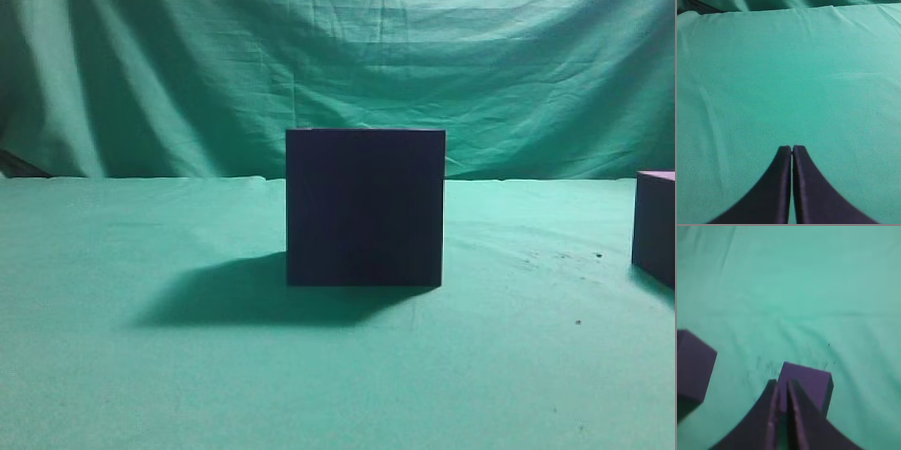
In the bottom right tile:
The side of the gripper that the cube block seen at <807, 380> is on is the right.
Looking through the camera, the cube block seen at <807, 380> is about 24.7 centimetres away.
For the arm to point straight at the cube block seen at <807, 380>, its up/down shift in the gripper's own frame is 7.9 centimetres down.
